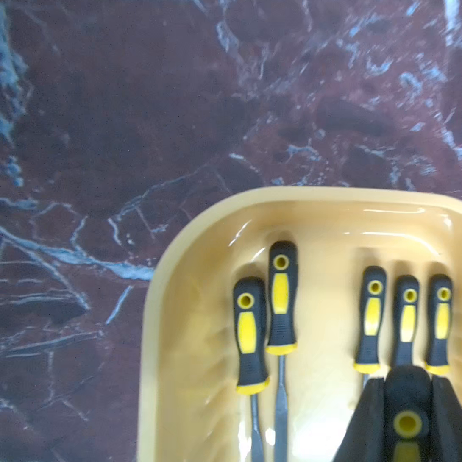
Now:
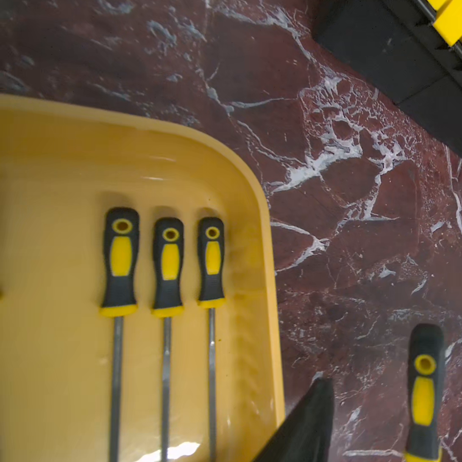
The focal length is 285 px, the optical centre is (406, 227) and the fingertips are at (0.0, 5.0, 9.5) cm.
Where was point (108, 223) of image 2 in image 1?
[365, 284]
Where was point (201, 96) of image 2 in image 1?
[437, 142]
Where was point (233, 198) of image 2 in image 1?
out of view
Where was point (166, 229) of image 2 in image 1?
[407, 290]
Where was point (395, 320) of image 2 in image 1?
out of view
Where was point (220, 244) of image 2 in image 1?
[449, 307]
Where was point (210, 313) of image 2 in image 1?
[436, 379]
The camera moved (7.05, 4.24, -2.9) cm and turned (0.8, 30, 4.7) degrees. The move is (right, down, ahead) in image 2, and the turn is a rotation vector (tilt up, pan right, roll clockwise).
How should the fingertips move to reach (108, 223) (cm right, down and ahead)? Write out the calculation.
In image 1: (365, 284)
Lens distortion: small
Corrected for the turn = (365, 284) rotated by (-0.8, -30, -4.7) degrees = (189, 315)
Shift in y = 315 - 223 = 92 px
Pixels from centre = 315 - 227 = 88 px
Depth = (focal length · move down - pixels from centre · move ahead) / shift = (285 · 4.24 - 88 · (-2.9)) / 92 = (1208.4 - (-255.2)) / 92 = 1463.6 / 92 = 15.9 cm
Right of the camera = (x - centre x) · depth / focal length = (108 - 406) · 15.9 / 285 = -16.6 cm
Down from the camera = (y - centre y) · depth / focal length = (223 - 227) · 15.9 / 285 = -0.2 cm
From the fingertips = (right, down, depth) - fingertips = (-16.6, -0.2, 15.9) - (0.0, 5.0, 9.5) = (-16.6, -5.2, 6.4) cm
Between the fingers? no
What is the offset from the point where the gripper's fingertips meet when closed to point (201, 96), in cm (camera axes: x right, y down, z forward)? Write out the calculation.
In image 1: (437, 142)
Lens distortion: small
Corrected for the turn = (437, 142) rotated by (-0.8, -30, -4.7) degrees = (273, 143)
Shift in x = 273 - 201 = 72 px
Pixels from centre = 273 - 406 = -133 px
Depth = (focal length · move right - pixels from centre · move ahead) / shift = (285 · 7.05 - (-133) · (-2.9)) / 72 = (2009.25 - 385.7) / 72 = 1623.55 / 72 = 22.5 cm
Right of the camera ≈ -16.2 cm
Down from the camera ≈ -9.7 cm
From the fingertips = (right, down, depth) - fingertips = (-16.2, -9.7, 22.5) - (0.0, 5.0, 9.5) = (-16.2, -14.7, 13.0) cm
Between the fingers? no
